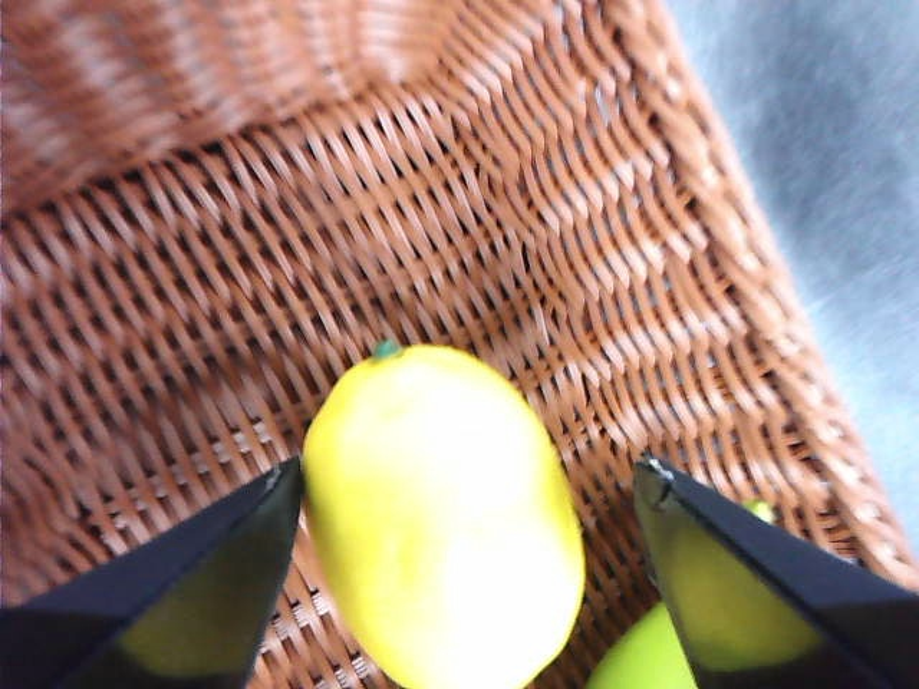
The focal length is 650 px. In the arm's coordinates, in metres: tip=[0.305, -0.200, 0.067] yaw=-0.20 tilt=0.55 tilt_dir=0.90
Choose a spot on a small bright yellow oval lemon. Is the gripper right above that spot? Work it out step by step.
Small bright yellow oval lemon: at (438, 518)
Spot straight below the gripper: (469, 477)
Gap right in the image ≈ -0.009 m
Gap up in the image ≈ -0.007 m
Image right, in the arm's axes = (cos(yaw), sin(yaw)) = (cos(-0.20), sin(-0.20)) = (0.980, -0.199)
Image up, in the arm's axes = (-sin(yaw), cos(yaw)) = (0.199, 0.980)
Move = gap right × image right + gap up × image up = -0.009 × (0.980, -0.199) + (-0.007) × (0.199, 0.980) = (-0.010, -0.005) m
Goal = tip + move = (0.305, -0.200) + (-0.010, -0.005) = (0.295, -0.205) m
Distance to move = √((-0.010)² + (-0.005)²) = 0.011 m
Lined up (within 0.02 m)? 0.011 < 0.02, so yes
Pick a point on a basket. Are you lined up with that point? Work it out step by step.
Basket: at (432, 188)
Spot straight below the gripper: (469, 477)
Gap right in the image ≈ 0.002 m
Gap up in the image ≈ 0.077 m
Image right, in the arm's axes = (cos(yaw), sin(yaw)) = (cos(-0.20), sin(-0.20)) = (0.980, -0.199)
Image up, in the arm's axes = (-sin(yaw), cos(yaw)) = (0.199, 0.980)
Move = gap right × image right + gap up × image up = 0.002 × (0.980, -0.199) + 0.077 × (0.199, 0.980) = (0.017, 0.075) m
Goal = tip + move = (0.305, -0.200) + (0.017, 0.075) = (0.322, -0.125) m
Distance to move = √(0.017² + 0.075²) = 0.077 m
Lined up (within 0.02 m)? 0.077 ≥ 0.02, so no
